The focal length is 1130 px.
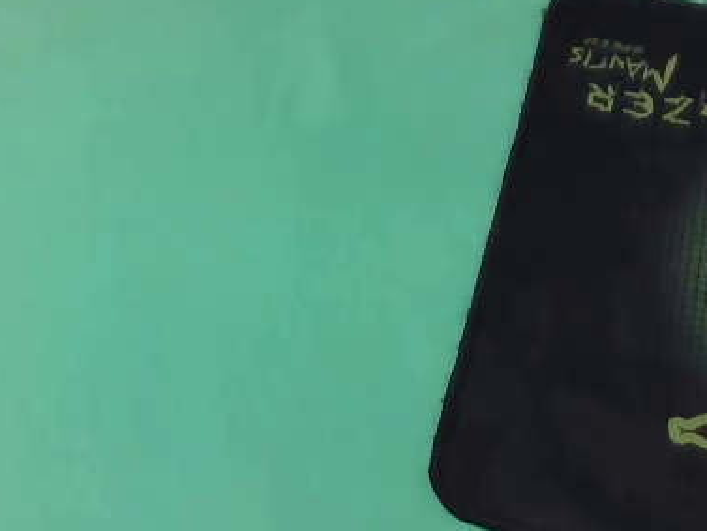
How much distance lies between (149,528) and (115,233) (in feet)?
0.378

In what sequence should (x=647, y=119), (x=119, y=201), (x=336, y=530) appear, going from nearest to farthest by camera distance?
(x=336, y=530), (x=119, y=201), (x=647, y=119)

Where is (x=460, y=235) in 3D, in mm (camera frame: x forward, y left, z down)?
(424, -39, -11)

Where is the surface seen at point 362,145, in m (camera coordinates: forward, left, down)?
(0.445, -0.004, -0.047)

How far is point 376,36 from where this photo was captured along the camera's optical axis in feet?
1.563

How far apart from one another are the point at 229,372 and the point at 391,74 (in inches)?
5.87

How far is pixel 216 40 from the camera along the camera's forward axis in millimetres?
472

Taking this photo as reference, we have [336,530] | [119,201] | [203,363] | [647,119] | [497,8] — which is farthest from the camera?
[497,8]

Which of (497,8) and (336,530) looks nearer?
(336,530)

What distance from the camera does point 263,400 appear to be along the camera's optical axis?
384mm

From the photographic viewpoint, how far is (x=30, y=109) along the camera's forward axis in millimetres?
449

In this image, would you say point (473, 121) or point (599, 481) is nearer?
point (599, 481)

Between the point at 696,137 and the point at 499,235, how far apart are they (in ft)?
0.299

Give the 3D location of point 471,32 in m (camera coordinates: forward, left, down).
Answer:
(0.480, -0.048, -0.096)

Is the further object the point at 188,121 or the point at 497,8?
the point at 497,8

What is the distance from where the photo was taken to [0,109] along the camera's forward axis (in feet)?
1.470

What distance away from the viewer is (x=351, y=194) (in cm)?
43.2

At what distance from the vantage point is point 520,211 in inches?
16.93

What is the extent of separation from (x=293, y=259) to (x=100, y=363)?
0.079 m

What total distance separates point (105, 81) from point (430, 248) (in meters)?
0.150

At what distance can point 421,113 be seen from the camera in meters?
0.455

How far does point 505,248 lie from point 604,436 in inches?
3.08

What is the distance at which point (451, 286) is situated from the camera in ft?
1.351
